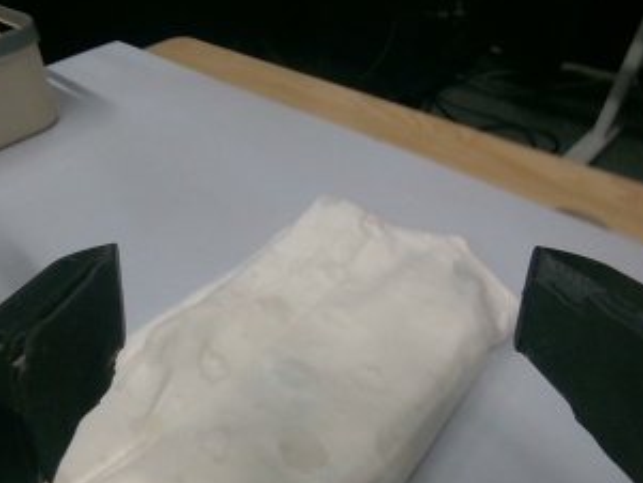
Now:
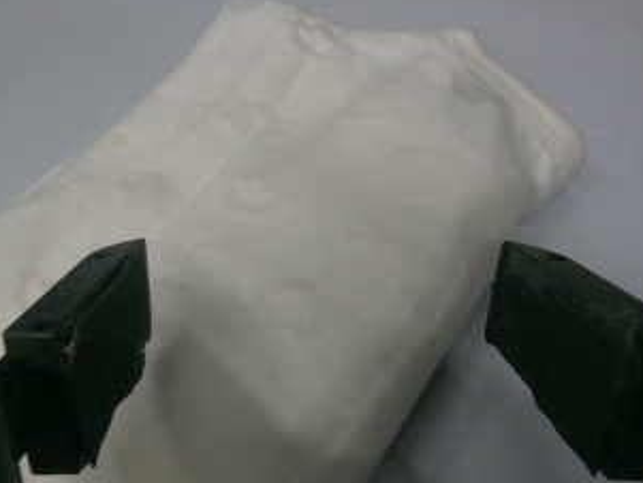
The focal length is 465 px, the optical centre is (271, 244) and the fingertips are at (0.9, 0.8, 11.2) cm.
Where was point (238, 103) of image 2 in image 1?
[326, 261]
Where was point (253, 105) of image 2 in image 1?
[336, 264]
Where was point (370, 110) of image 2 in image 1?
[407, 276]
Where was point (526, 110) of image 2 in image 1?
[494, 287]
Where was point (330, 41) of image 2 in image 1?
[382, 231]
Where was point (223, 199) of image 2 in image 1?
[322, 317]
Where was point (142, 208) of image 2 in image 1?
[272, 317]
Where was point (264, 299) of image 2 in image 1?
[351, 375]
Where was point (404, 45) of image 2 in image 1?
[426, 241]
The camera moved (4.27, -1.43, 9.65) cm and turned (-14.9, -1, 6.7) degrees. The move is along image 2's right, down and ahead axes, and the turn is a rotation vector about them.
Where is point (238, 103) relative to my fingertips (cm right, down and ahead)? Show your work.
In image 1: (326, 261)
Lens distortion: small
With the camera's turn undone = (326, 261) rotated by (14.9, 1, -6.7) degrees = (330, 131)
Disparity in x = 330 - 238 = 92 px
Pixels from centre = 330 - 271 = 59 px
Depth = (focal length * move right - pixels from centre * move ahead) / disparity = (465 * 4.27 - 59 * 9.65) / 92 = (1985.55 - 569.35) / 92 = 1416.2 / 92 = 15.4 cm
Right of the camera = (x - centre x) * depth / focal length = (238 - 271) * 15.4 / 465 = -1.1 cm
Down from the camera = (y - centre y) * depth / focal length = (103 - 244) * 15.4 / 465 = -4.7 cm
From the fingertips = (right, down, depth) - fingertips = (-1.1, -4.7, 15.4) - (0.9, 0.8, 11.2) = (-2.0, -5.5, 4.2) cm
Between the fingers? no
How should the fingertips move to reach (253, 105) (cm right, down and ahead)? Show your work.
In image 1: (336, 264)
Lens distortion: small
With the camera's turn undone = (336, 264) rotated by (14.9, 1, -6.7) degrees = (341, 133)
Disparity in x = 341 - 253 = 88 px
Pixels from centre = 341 - 271 = 70 px
Depth = (focal length * move right - pixels from centre * move ahead) / disparity = (465 * 4.27 - 70 * 9.65) / 88 = (1985.55 - 675.5) / 88 = 1310.05 / 88 = 14.9 cm
Right of the camera = (x - centre x) * depth / focal length = (253 - 271) * 14.9 / 465 = -0.6 cm
Down from the camera = (y - centre y) * depth / focal length = (105 - 244) * 14.9 / 465 = -4.5 cm
From the fingertips = (right, down, depth) - fingertips = (-0.6, -4.5, 14.9) - (0.9, 0.8, 11.2) = (-1.5, -5.3, 3.7) cm
Between the fingers? no
